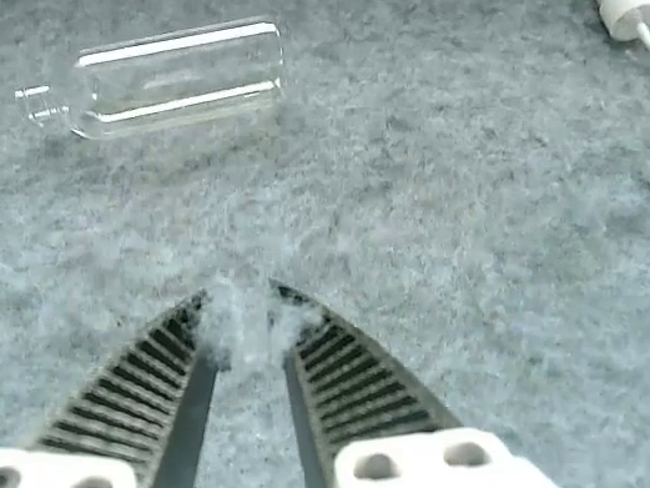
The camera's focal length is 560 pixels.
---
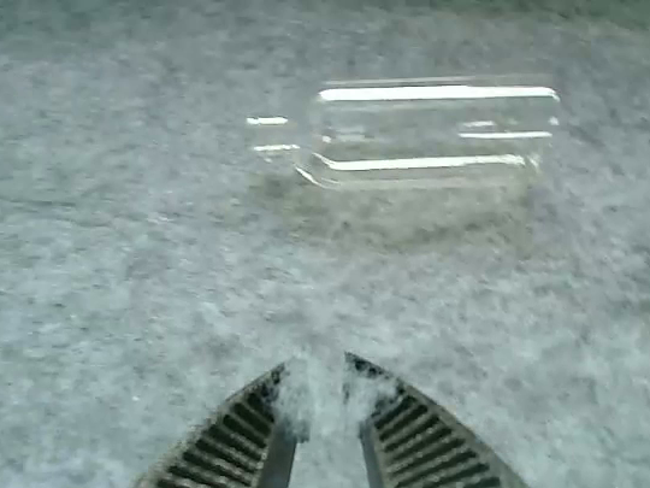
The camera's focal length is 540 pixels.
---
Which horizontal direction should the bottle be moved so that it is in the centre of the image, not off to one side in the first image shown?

Right

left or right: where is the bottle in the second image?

Right

